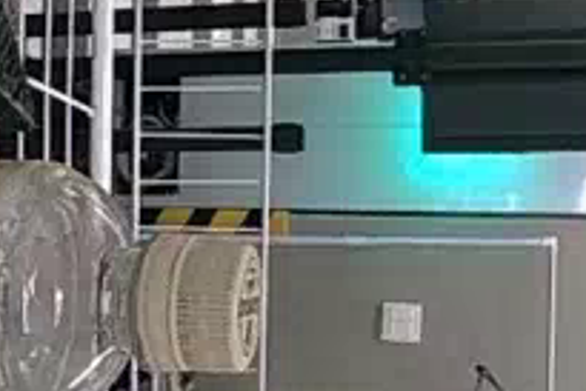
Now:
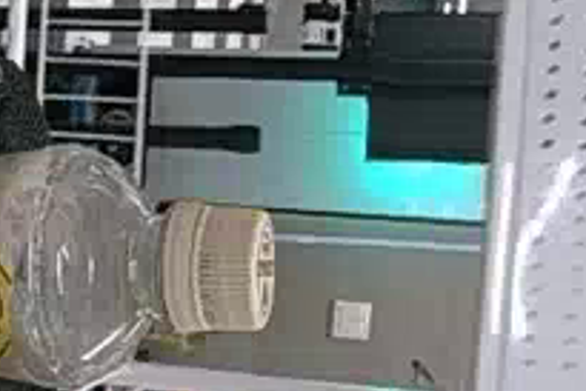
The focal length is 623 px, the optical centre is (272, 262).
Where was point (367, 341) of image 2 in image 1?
[418, 343]
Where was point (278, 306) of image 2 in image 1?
[323, 312]
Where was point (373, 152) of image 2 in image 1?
[430, 146]
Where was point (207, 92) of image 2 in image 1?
[238, 92]
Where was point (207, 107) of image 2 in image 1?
[238, 107]
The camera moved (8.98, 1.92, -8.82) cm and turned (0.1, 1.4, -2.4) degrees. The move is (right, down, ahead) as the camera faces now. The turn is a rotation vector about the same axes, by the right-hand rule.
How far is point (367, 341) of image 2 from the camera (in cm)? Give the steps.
In image 1: (418, 343)
Lens distortion: small
Without the rotation = (418, 343) rotated by (-0.1, -1.4, 2.4) degrees = (399, 349)
Disparity in x = 399 - 367 = 32 px
Pixels from centre = 399 - 272 = 127 px
Depth = (focal length * move right - pixels from centre * move ahead) / disparity = (623 * 8.98 - 127 * (-8.82)) / 32 = (5594.54 - (-1120.14)) / 32 = 6714.68 / 32 = 209.8 cm
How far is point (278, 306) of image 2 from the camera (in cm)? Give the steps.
In image 1: (323, 312)
Lens distortion: small
Without the rotation = (323, 312) rotated by (-0.1, -1.4, 2.4) degrees = (306, 315)
Disparity in x = 306 - 278 = 28 px
Pixels from centre = 306 - 272 = 34 px
Depth = (focal length * move right - pixels from centre * move ahead) / disparity = (623 * 8.98 - 34 * (-8.82)) / 28 = (5594.54 - (-299.88)) / 28 = 5894.42 / 28 = 210.5 cm
